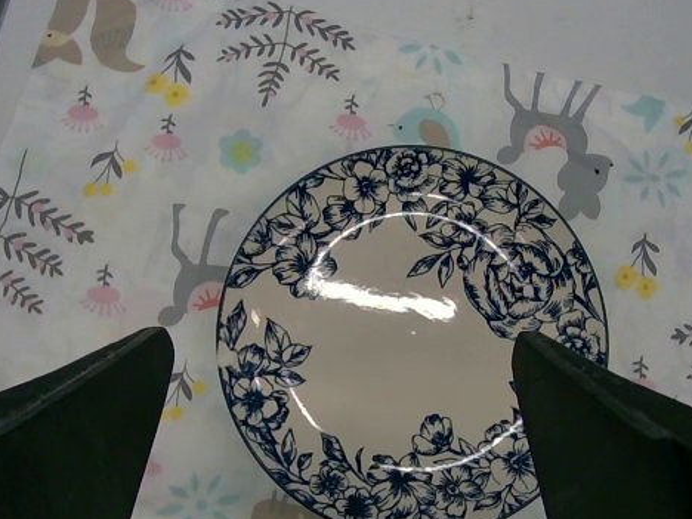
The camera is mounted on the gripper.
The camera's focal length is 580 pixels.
The side offset from the fingertips to the plate at 413,357 works out to 3.3cm right.
The axial distance from the jaws to the plate at 413,357 is 9.2cm.
